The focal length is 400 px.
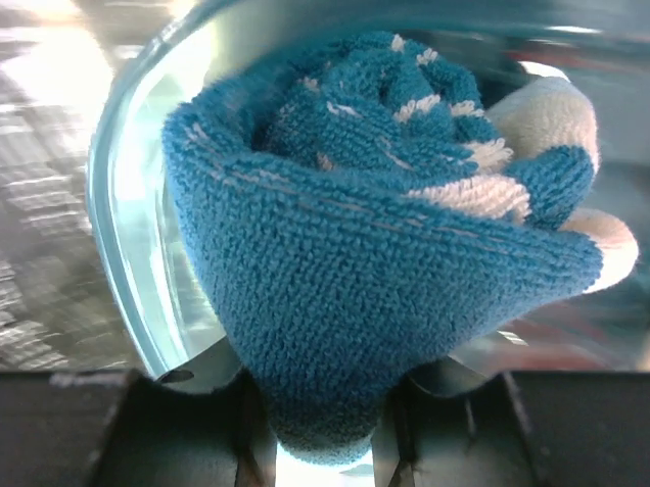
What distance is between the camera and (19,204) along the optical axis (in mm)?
212

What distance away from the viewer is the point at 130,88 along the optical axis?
0.479 feet

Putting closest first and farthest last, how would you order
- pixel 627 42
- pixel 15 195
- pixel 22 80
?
pixel 627 42 < pixel 22 80 < pixel 15 195

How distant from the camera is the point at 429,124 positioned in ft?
0.280

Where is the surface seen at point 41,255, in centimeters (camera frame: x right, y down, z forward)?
(-17.2, 0.7, 24.2)

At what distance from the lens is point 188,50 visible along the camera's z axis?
0.439 ft

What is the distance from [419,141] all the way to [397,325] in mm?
37

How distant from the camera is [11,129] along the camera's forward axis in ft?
0.588

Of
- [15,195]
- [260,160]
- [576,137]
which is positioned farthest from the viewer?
[15,195]

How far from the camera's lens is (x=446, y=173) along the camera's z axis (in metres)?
0.075

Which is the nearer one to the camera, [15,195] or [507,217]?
[507,217]

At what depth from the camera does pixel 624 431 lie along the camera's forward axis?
30 mm

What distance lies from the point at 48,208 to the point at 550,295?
0.780ft

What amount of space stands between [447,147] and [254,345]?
5.3 cm

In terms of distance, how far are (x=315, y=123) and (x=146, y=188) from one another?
12.5cm

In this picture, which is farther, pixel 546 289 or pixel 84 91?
pixel 84 91

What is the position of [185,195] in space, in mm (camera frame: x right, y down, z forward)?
(-23, -8, 66)

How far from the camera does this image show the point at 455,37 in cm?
13.2

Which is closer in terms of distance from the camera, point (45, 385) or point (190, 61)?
point (45, 385)

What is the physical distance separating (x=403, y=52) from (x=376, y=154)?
3.9cm

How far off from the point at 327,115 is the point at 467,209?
3.3 cm

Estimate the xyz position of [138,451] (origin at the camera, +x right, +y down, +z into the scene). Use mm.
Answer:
(-14, 16, 30)

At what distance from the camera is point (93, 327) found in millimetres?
296
